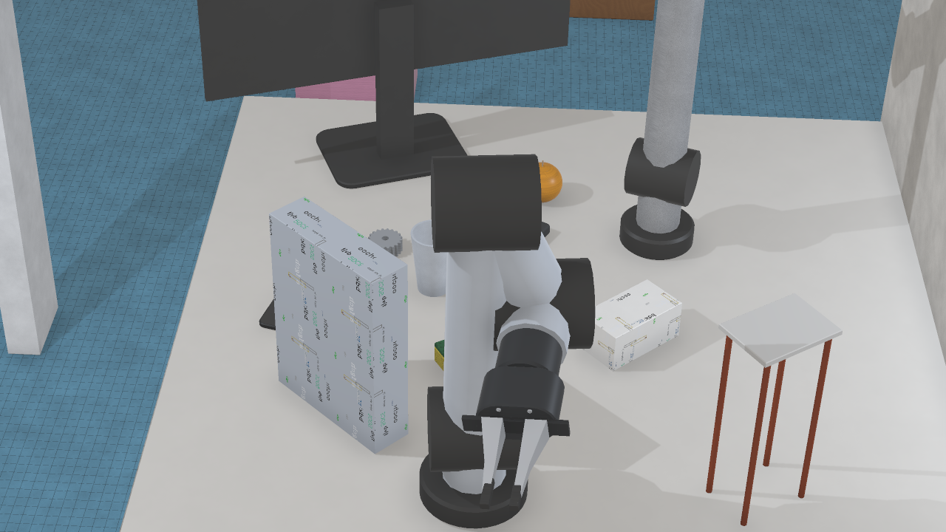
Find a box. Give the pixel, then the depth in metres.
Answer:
[634, 324], 2.457 metres

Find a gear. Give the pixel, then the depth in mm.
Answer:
(388, 240), 2670 mm

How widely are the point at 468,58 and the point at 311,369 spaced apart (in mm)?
702

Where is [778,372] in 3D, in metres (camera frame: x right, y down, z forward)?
(0.379, 0.132, 2.227)

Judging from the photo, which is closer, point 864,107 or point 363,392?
point 363,392

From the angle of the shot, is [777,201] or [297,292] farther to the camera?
[777,201]

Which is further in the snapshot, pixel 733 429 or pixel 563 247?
pixel 563 247

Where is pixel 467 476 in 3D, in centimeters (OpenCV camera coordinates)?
(-0.7, 25.9, 220.3)

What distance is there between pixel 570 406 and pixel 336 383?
32.2 centimetres

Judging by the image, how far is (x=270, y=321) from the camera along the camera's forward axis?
8.301 feet

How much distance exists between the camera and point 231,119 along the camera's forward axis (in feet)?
15.033

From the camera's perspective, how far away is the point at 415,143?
2.907 metres

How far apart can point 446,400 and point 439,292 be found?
1.512ft

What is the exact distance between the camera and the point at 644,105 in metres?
4.677

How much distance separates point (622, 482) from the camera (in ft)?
7.517

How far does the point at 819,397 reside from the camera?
7.131 ft

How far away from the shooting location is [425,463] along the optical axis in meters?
2.261

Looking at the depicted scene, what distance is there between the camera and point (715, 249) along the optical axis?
2.704m

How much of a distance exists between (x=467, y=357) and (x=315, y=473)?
0.342 m
